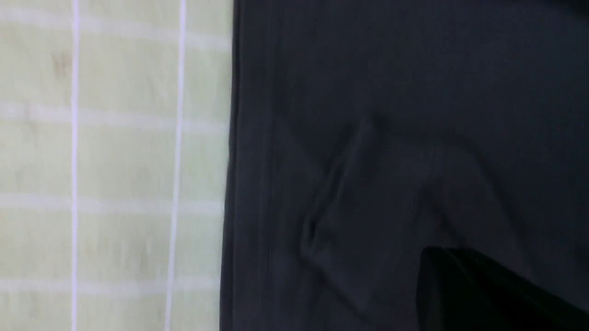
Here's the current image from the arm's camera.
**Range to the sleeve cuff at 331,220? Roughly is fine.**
240 millimeters

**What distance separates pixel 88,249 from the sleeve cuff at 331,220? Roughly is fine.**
129 millimeters

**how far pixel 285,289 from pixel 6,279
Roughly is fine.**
142 millimeters

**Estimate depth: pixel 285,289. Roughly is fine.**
239 millimeters

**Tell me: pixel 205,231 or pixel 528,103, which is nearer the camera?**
Pixel 205,231

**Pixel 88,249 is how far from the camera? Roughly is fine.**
212 millimeters

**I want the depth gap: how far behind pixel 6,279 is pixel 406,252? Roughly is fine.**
50 millimeters

